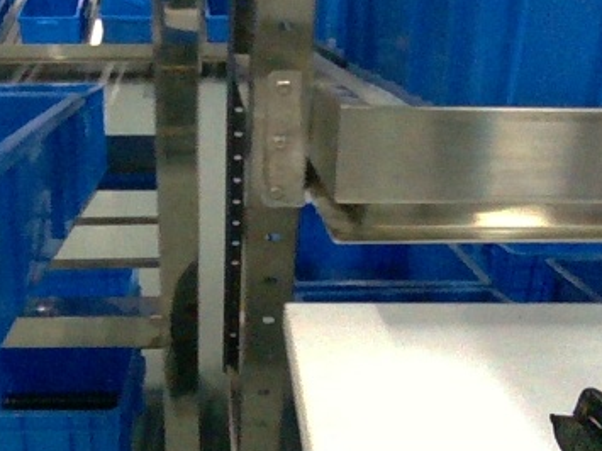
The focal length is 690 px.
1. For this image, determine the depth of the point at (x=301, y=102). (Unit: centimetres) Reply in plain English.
It's 60.5 centimeters away.
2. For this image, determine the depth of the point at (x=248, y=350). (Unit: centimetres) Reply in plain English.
It's 73.3 centimeters away.
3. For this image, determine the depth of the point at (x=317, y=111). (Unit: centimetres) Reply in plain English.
It's 57.8 centimeters away.
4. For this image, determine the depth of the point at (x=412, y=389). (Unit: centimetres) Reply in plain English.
It's 49.6 centimeters away.
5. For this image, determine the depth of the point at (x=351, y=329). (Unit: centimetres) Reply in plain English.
It's 55.5 centimeters away.
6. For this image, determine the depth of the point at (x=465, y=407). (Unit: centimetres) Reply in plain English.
It's 48.1 centimeters away.
